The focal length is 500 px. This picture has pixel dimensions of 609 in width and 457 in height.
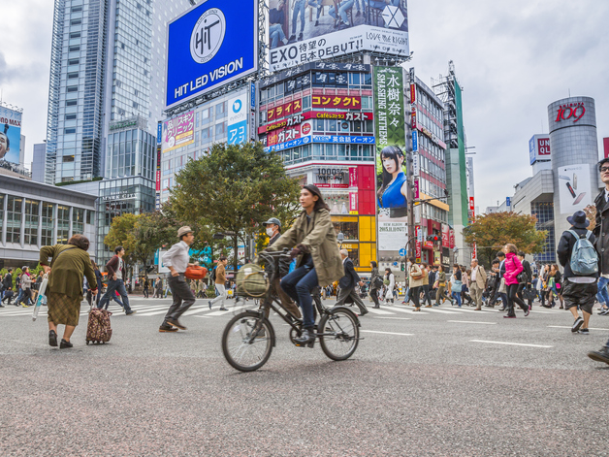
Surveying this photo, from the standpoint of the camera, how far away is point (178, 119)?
6457cm

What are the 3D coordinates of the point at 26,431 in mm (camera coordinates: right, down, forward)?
(-1462, 1066, 2604)

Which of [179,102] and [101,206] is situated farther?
[101,206]

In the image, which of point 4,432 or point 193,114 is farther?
point 193,114

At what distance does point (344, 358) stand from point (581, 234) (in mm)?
4146

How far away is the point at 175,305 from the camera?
8639mm

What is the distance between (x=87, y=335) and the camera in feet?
21.4

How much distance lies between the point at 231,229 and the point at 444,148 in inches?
1820

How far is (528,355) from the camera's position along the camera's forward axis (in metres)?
5.40

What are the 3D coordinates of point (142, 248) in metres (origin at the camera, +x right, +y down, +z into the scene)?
(-15.62, 1.96, 47.90)

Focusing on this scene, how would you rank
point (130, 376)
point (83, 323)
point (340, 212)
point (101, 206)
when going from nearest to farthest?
point (130, 376)
point (83, 323)
point (340, 212)
point (101, 206)

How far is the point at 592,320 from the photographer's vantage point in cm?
1086

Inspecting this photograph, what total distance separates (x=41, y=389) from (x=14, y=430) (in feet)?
3.65

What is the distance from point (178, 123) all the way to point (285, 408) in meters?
65.0

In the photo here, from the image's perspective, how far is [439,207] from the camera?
207 feet

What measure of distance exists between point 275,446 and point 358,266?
47.9m

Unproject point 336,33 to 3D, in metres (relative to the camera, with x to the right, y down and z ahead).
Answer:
(3.41, -21.17, 54.71)

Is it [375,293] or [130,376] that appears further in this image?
[375,293]

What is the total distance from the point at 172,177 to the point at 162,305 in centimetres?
4577

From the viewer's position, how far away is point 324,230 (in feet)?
15.2

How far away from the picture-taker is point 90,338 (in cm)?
647

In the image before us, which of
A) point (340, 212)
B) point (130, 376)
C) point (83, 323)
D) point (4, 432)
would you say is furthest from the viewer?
point (340, 212)

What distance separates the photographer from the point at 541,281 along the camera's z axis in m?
20.0
